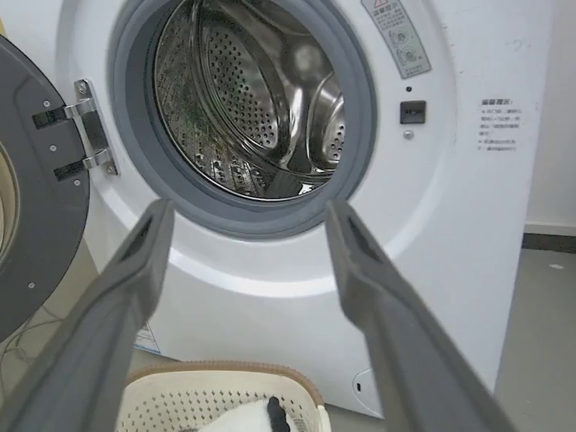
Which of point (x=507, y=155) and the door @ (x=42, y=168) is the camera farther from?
door @ (x=42, y=168)

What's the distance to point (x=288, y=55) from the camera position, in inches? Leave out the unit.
29.6

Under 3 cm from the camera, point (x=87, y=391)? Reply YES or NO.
NO

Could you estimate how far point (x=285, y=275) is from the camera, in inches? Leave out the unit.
20.8

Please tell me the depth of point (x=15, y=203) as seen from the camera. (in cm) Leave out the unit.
44.0

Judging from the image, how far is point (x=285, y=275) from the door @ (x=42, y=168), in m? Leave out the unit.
0.349

